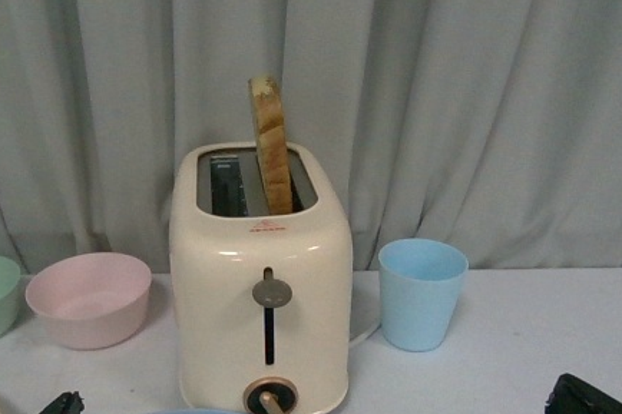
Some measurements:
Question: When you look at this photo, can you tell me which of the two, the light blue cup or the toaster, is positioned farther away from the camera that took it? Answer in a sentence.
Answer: The light blue cup lies farther out.

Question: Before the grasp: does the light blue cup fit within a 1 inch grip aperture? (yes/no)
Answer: No.

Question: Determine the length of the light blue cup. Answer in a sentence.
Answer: I'd guess 4.0 inches.

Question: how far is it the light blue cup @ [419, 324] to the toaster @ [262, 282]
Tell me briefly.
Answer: Approximately 8.1 inches.

